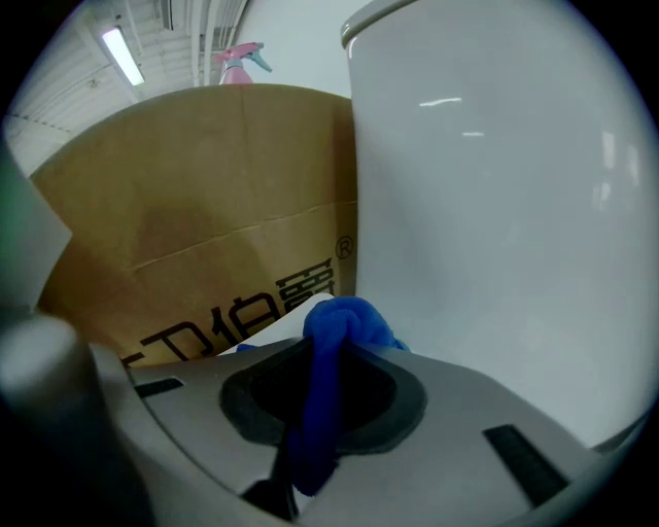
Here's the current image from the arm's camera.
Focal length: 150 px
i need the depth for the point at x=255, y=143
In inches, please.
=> 4.2 inches.
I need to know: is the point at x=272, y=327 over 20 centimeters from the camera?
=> No.
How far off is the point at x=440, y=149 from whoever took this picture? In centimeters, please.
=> 6.7 centimeters.
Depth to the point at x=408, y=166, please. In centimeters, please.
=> 8.9 centimeters.
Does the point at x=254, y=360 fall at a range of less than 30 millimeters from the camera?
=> No.
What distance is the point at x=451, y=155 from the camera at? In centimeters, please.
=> 6.3 centimeters.
